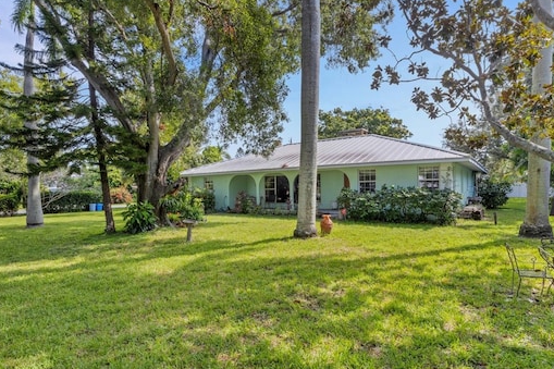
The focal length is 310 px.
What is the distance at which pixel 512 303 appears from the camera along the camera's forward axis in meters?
4.25

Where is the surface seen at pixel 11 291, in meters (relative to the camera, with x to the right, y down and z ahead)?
(-4.66, 1.89, 5.60)

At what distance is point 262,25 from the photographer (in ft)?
31.3

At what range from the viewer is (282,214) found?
17.5 metres

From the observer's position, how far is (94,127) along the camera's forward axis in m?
10.7

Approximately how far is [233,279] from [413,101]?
500cm

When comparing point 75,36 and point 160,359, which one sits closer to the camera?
point 160,359

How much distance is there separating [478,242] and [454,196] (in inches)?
162

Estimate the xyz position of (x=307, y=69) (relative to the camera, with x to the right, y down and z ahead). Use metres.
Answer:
(0.95, -3.49, 9.49)

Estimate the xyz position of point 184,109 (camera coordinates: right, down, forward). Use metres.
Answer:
(-2.79, -2.28, 9.64)

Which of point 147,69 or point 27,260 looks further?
point 147,69

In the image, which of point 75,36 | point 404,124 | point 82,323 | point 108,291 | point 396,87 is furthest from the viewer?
point 404,124

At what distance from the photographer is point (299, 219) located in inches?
389

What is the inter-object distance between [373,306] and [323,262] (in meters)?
2.50

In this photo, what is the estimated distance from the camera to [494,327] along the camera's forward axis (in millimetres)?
3561

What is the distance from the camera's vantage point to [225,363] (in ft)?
9.83

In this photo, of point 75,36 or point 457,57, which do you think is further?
point 75,36

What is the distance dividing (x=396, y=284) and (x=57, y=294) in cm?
579

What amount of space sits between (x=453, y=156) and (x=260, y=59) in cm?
881

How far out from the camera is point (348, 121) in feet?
127

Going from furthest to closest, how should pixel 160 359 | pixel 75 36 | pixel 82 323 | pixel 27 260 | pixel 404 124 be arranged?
pixel 404 124, pixel 75 36, pixel 27 260, pixel 82 323, pixel 160 359

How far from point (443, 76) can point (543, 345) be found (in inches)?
182

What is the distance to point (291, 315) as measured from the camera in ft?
13.4
